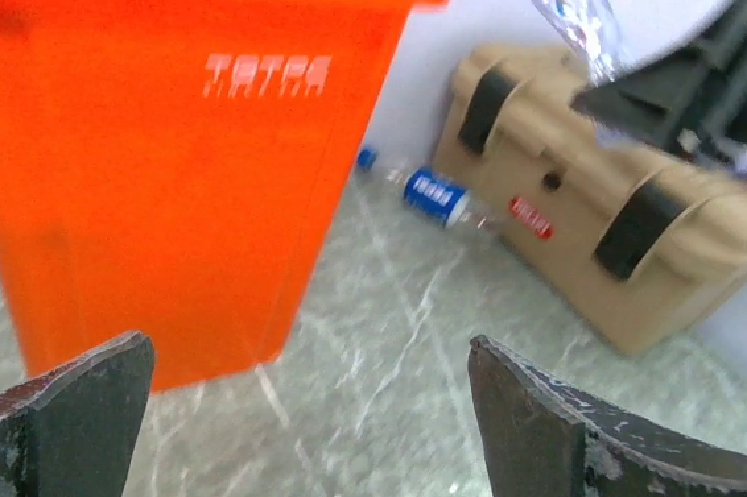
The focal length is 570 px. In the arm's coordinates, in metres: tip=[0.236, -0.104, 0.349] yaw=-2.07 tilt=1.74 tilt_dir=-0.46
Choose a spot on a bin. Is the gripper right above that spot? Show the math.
Bin: pixel (164, 79)
Where the gripper would land: below the picture
Error right in the picture ~ -0.081 m
Error up in the picture ~ 0.193 m
Picture right, in the arm's axes = (cos(yaw), sin(yaw)) = (cos(-2.07), sin(-2.07)) = (-0.479, -0.878)
Picture up, in the arm's axes = (-sin(yaw), cos(yaw)) = (0.878, -0.479)
Move = error right * picture right + error up * picture up = -0.081 * (-0.479, -0.878) + 0.193 * (0.878, -0.479) = (0.208, -0.021) m
Target = tip + move = (0.236, -0.104) + (0.208, -0.021) = (0.444, -0.125) m
Distance to move = sqrt(0.208**2 + (-0.021)**2) = 0.209 m
Lined up (within 0.02 m)? 0.209 >= 0.02, so no
